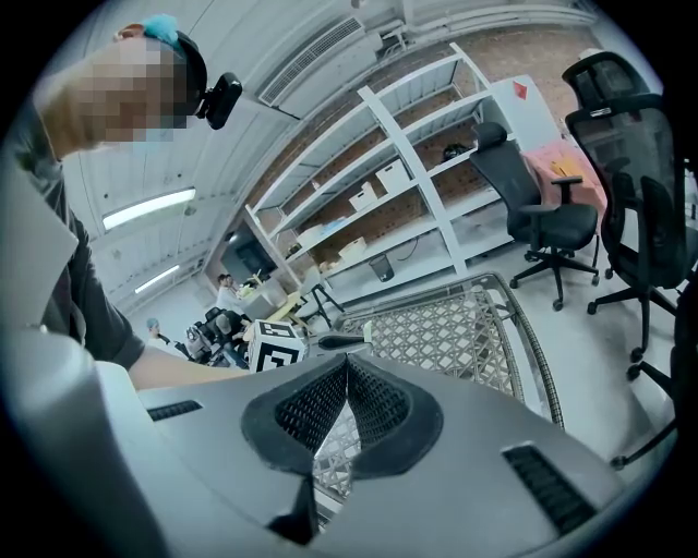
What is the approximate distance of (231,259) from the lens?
218.9 centimetres

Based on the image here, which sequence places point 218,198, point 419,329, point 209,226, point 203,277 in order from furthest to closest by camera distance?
point 203,277, point 209,226, point 218,198, point 419,329

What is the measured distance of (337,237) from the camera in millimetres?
2420

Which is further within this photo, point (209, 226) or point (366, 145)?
point (209, 226)

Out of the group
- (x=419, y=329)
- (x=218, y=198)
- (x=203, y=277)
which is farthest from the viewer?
(x=203, y=277)

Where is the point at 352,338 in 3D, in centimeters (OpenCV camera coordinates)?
(0.8, 10.6, 27.4)

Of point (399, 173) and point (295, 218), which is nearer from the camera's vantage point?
point (399, 173)

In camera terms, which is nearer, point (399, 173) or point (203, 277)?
point (399, 173)

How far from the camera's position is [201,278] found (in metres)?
4.464

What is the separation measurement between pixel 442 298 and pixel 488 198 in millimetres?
1376

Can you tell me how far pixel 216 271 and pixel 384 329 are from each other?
571.5cm

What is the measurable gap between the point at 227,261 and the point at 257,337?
2.731m

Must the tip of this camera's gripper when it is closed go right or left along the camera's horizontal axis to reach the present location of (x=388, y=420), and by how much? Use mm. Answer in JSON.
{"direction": "right", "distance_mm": 29}

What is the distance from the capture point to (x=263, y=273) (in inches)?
84.07

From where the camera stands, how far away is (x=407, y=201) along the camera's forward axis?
1865 mm

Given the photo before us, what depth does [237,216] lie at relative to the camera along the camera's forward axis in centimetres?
295.5

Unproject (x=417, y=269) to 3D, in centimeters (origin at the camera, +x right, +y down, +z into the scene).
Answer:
(75.2, -8.1, 171.0)

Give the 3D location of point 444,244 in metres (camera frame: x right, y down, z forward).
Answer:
(1.158, -0.391, 1.795)

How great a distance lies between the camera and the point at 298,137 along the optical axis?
73.76 inches

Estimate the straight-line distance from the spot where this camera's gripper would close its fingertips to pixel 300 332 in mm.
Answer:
168

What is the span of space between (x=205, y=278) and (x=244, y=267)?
4.079 m

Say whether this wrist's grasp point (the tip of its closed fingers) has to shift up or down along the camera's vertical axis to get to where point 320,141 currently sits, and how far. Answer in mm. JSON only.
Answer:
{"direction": "up", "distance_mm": 1351}

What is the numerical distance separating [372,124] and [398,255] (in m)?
1.674

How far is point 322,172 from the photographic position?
2.028m

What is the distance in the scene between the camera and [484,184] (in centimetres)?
144.7

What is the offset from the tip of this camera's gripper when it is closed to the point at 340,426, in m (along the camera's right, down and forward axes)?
(-0.009, 0.280, 0.186)

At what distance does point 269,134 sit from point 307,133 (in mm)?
663
